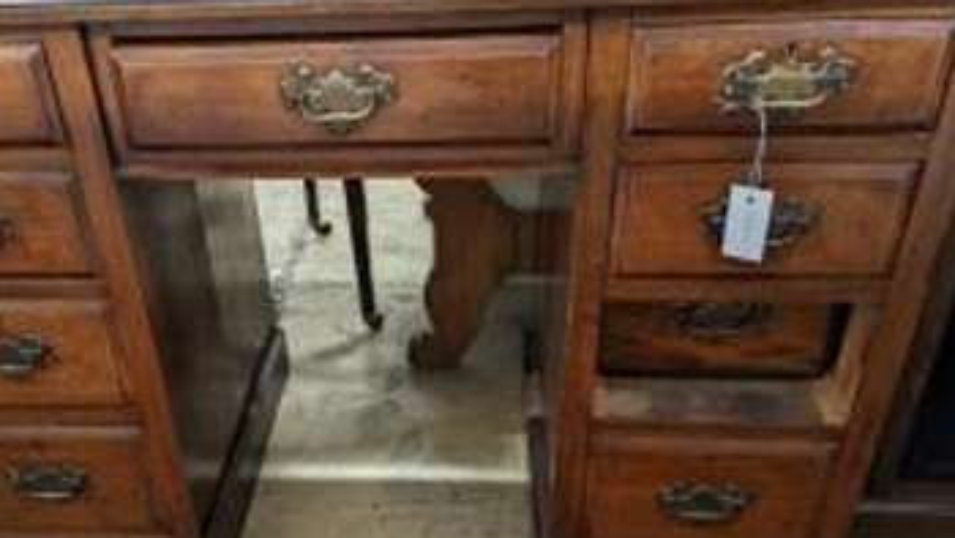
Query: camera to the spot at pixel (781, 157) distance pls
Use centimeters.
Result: 120.1 centimeters
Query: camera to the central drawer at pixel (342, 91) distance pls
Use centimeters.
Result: 120.0 centimeters
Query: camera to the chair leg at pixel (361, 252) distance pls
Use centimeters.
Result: 203.8 centimeters
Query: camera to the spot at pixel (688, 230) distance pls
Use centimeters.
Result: 125.3 centimeters
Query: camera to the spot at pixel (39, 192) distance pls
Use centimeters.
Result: 129.4 centimeters
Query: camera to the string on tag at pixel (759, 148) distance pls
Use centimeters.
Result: 119.6 centimeters
